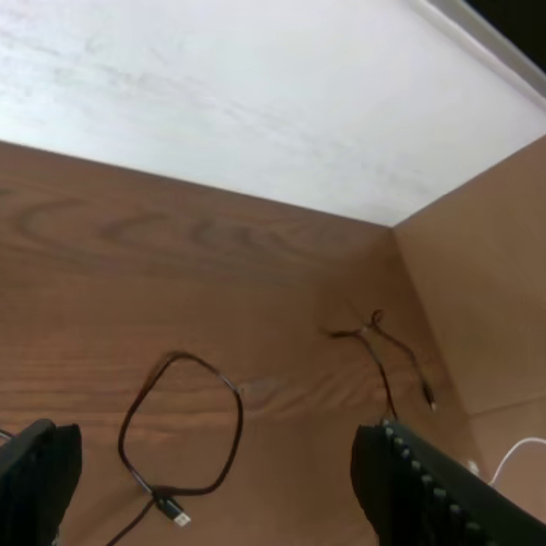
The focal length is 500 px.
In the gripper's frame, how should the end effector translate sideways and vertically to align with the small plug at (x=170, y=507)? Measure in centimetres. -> 4.9 centimetres to the left and 35.5 centimetres down
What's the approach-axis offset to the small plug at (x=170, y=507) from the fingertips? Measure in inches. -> 10.5 inches
